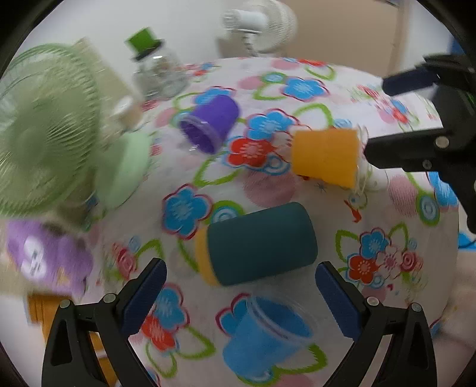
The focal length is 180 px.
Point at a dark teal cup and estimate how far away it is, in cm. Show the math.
Location: (256, 247)
Edge pixels: (247, 214), (263, 278)
Apparent size = sqrt((263 - 247)**2 + (278 - 214)**2) = 66 px
True size ~ 6.4 cm
Depth = focal length * true size / apparent size = 180 * 6.4 / 66 = 17.5 cm
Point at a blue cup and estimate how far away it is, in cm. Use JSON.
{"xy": [264, 339], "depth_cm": 11.9}
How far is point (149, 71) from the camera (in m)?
0.266
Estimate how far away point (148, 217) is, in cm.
26.3
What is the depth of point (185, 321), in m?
0.200
